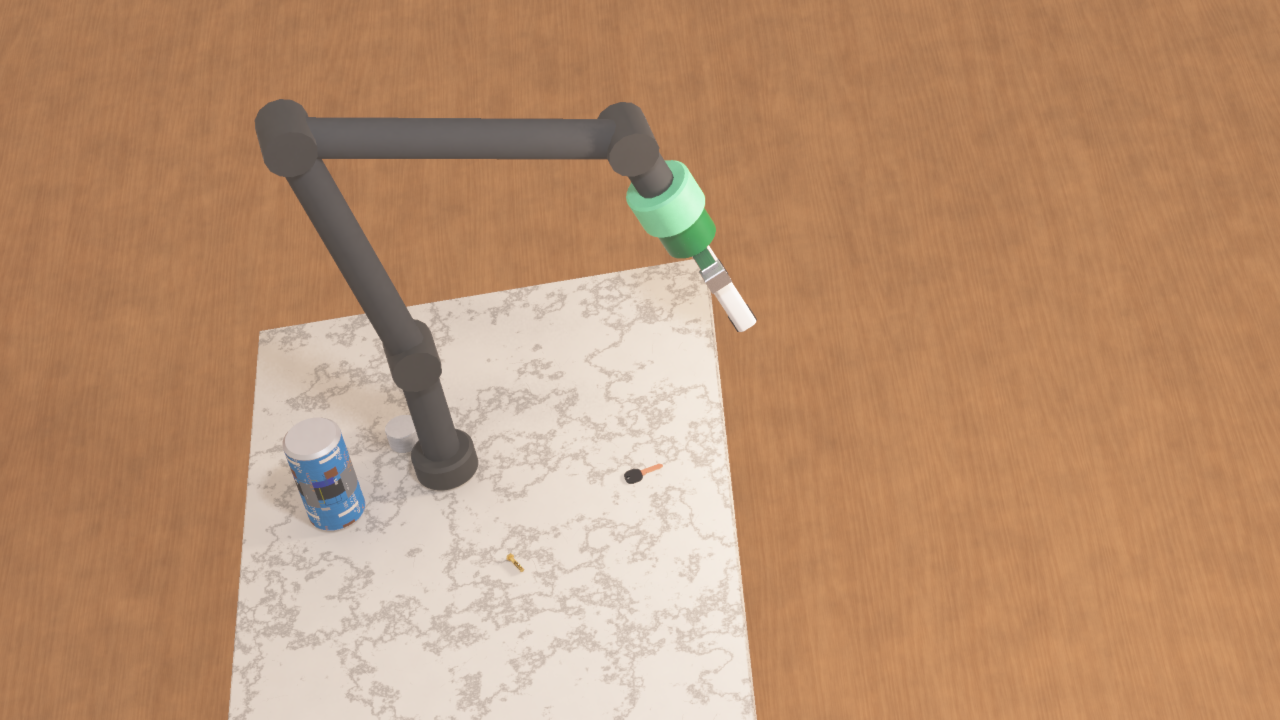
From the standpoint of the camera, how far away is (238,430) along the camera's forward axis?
4302 mm

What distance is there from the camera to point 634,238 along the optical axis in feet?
14.700

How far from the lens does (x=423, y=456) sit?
3022 mm

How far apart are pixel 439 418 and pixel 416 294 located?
1.518 meters

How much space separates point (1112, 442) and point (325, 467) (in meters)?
1.451

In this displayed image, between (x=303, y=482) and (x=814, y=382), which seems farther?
(x=814, y=382)

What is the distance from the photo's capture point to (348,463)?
116.93 inches

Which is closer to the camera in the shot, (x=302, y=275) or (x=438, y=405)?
(x=438, y=405)

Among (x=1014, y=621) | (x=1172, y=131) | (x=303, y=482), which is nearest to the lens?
(x=303, y=482)

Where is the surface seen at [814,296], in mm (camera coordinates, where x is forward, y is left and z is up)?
(4298, -280, 102)

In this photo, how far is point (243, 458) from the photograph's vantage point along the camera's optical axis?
4.252 meters

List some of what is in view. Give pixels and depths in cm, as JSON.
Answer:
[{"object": "cylinder", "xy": [401, 434], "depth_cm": 307.0}]

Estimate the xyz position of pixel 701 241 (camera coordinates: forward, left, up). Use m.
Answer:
(2.903, -0.067, 0.128)

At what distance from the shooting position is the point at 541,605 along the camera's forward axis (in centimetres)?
287.3

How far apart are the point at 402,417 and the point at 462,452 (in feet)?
0.367

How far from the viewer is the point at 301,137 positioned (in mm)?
2675

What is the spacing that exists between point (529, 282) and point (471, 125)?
66.65 inches

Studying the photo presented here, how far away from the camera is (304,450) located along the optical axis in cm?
293.4
